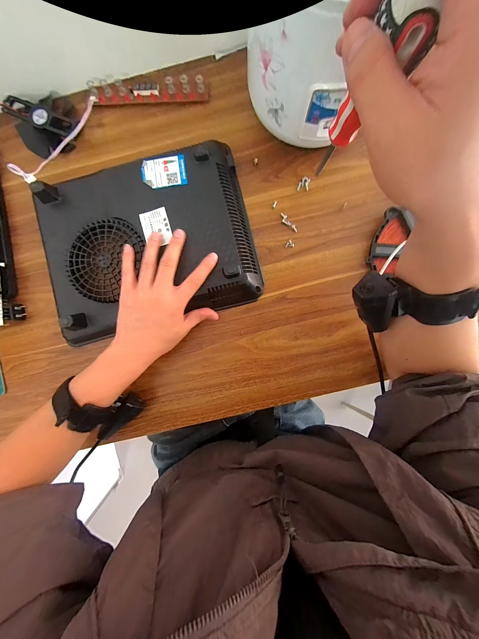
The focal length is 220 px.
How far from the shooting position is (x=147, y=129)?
15.10 inches

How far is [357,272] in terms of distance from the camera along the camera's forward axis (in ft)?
1.149

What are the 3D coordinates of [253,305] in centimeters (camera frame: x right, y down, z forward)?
(2.4, -2.3, 35.7)

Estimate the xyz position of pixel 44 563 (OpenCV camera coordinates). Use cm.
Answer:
(-15.9, 19.9, 17.8)

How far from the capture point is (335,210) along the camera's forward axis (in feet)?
1.180

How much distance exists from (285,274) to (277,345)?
0.380ft

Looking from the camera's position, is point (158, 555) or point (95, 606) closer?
point (95, 606)

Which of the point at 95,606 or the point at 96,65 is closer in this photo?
the point at 95,606

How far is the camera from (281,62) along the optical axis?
251 mm

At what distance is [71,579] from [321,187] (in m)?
0.548

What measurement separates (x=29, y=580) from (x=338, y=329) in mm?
410

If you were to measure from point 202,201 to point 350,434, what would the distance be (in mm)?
366

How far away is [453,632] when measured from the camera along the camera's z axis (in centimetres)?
11.8

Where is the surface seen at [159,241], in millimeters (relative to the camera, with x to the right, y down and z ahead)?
(-115, -111, 314)

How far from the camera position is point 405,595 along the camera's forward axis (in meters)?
0.128

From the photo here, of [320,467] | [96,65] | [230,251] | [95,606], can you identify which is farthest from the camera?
[96,65]

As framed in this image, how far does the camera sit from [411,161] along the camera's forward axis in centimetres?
12.4

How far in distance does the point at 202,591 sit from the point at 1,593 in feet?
0.477

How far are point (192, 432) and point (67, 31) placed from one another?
0.852 m

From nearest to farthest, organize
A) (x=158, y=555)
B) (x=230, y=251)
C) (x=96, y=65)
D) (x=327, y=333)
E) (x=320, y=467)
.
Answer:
(x=158, y=555) → (x=320, y=467) → (x=230, y=251) → (x=327, y=333) → (x=96, y=65)

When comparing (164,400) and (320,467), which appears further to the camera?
(164,400)

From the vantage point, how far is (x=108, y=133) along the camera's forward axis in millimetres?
382

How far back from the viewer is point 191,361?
35.6cm
